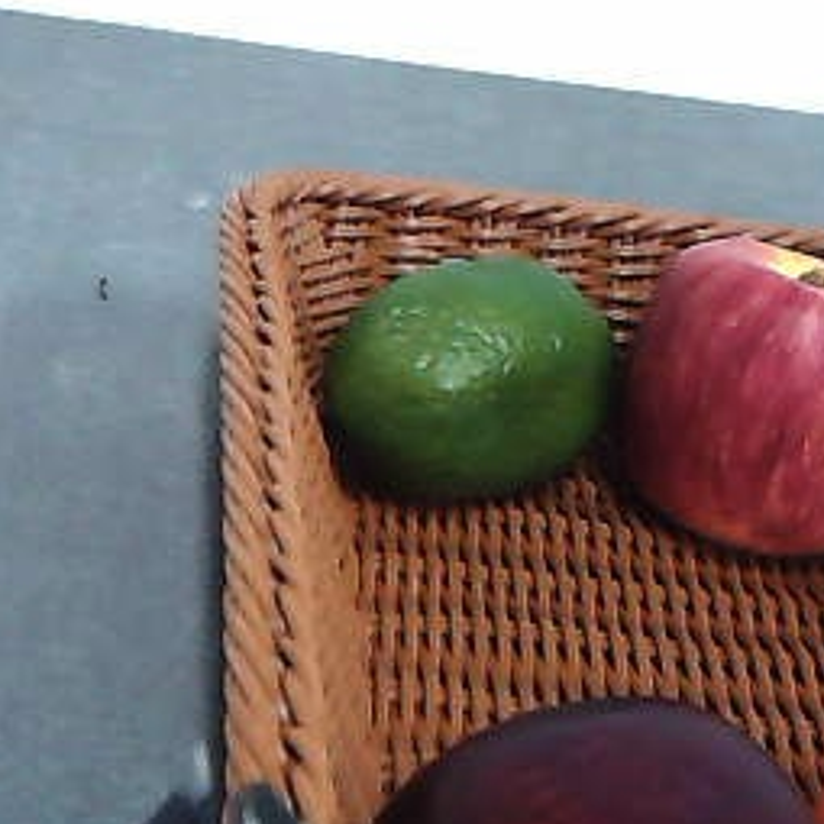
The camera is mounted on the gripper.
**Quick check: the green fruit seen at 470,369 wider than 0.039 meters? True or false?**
True

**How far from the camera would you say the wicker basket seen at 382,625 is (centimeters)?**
32.3 centimeters

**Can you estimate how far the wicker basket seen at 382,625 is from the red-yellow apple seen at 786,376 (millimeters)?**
106 millimeters

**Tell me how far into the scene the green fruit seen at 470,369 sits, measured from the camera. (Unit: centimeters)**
33.5 centimeters

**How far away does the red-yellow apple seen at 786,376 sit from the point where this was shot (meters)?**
0.328 meters

